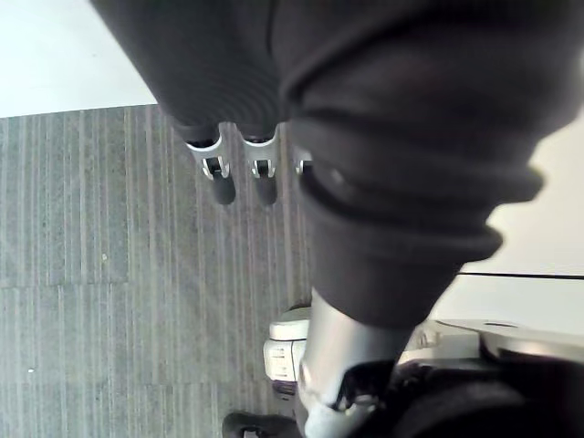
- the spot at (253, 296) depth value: 58 centimetres
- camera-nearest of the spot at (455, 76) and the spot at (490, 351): The spot at (455, 76)
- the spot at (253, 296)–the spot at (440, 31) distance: 58 centimetres
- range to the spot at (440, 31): 4 centimetres
